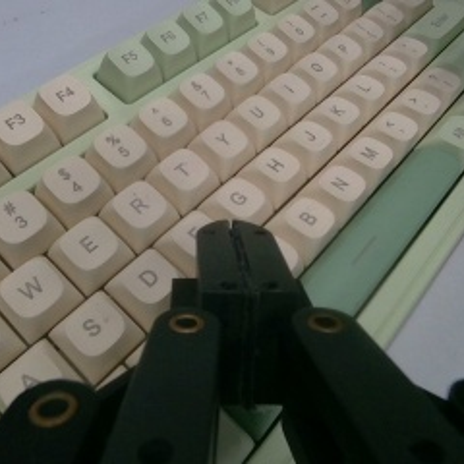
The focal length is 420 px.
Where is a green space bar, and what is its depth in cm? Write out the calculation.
Location: (352, 265)
Endpoints: (359, 208), (405, 247)
Span in pixels = √((405 - 359)² + (247 - 208)²) = 60 px
Actual span ≈ 1.8 cm
Distance = focal length · actual span / span in pixels = 420 · 1.8 / 60 = 12.6 cm
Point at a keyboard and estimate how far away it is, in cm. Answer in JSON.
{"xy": [314, 118], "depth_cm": 15.3}
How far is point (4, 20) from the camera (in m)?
0.222
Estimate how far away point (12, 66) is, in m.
0.202
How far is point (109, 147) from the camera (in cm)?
13.0
